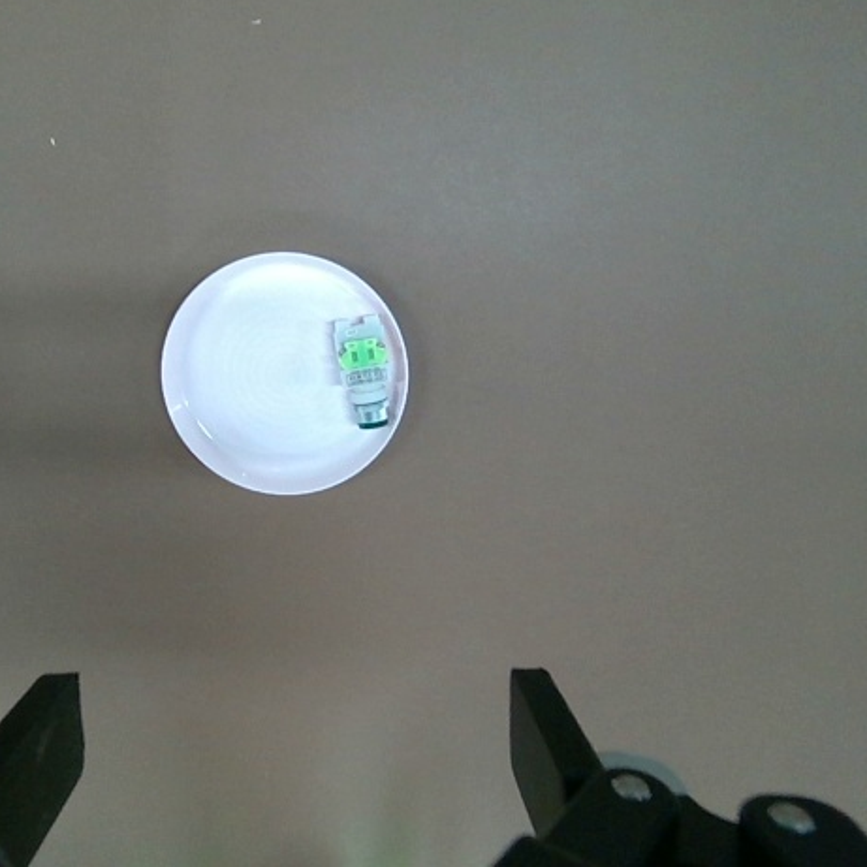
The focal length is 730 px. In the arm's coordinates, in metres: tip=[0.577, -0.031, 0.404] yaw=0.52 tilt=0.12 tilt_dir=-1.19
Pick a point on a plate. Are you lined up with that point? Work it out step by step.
Plate: pixel (258, 405)
Going straight down, the gripper lands at: (333, 372)
Error right in the picture ≈ -0.058 m
Error up in the picture ≈ -0.025 m
Picture right, in the arm's axes = (cos(yaw), sin(yaw)) = (cos(0.52), sin(0.52)) = (0.868, 0.497)
Picture up, in the arm's axes = (-sin(yaw), cos(yaw)) = (-0.497, 0.868)
Move = error right * picture right + error up * picture up = -0.058 * (0.868, 0.497) + (-0.025) * (-0.497, 0.868) = (-0.038, -0.051) m
Goal = tip + move = (0.577, -0.031) + (-0.038, -0.051) = (0.539, -0.082) m
Length of the move = sqrt((-0.038)^2 + (-0.051)^2) = 0.064 m
Lined up (within 0.02 m)? 0.064 >= 0.02, so no
